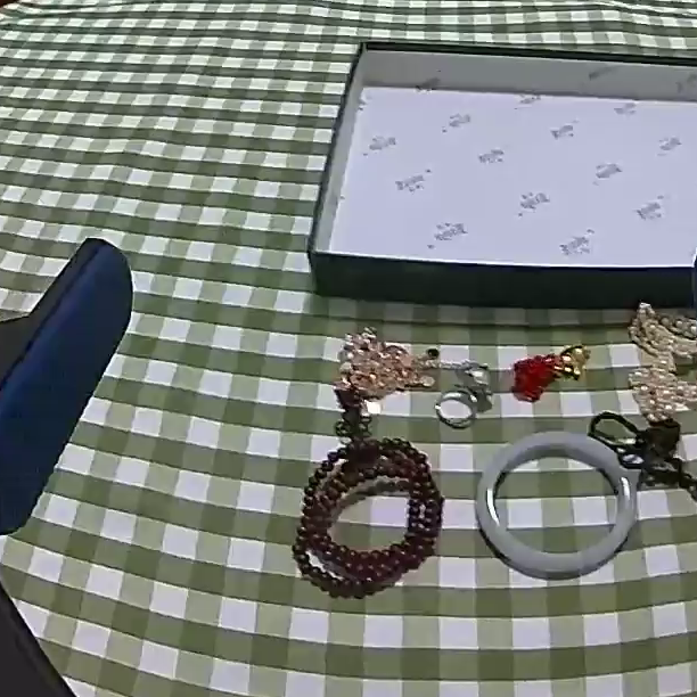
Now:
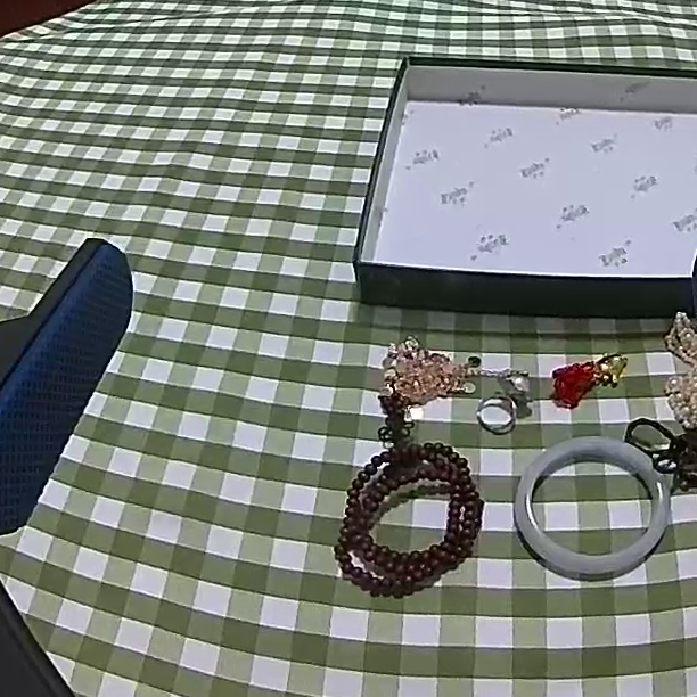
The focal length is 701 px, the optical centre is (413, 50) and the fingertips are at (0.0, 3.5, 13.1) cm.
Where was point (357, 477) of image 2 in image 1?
[313, 474]
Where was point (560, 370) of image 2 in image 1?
[521, 362]
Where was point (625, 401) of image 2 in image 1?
[588, 394]
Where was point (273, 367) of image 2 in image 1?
[227, 360]
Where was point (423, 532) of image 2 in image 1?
[382, 530]
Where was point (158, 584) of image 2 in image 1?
[114, 585]
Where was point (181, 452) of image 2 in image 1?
[135, 449]
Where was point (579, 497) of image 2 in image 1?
[542, 493]
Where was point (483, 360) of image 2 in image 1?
[441, 352]
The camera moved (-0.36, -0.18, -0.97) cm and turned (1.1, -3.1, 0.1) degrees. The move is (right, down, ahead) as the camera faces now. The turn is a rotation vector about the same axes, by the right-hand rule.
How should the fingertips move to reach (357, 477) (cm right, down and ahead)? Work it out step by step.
In image 1: (313, 474)
Lens distortion: too large to triangulate
Depth ≈ 26.4 cm
Right of the camera ≈ -2.5 cm
Down from the camera ≈ 18.6 cm
Offset = (right, down, depth) - fingertips = (-2.5, 18.6, 26.4) - (0.0, 3.5, 13.1) = (-2.5, 15.1, 13.3) cm
Between the fingers? no
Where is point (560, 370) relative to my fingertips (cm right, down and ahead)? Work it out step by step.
In image 1: (521, 362)
Lens distortion: too large to triangulate
Depth ≈ 30.6 cm
Right of the camera ≈ 7.1 cm
Down from the camera ≈ 15.4 cm
Offset = (right, down, depth) - fingertips = (7.1, 15.4, 30.6) - (0.0, 3.5, 13.1) = (7.1, 11.9, 17.5) cm
Between the fingers? no
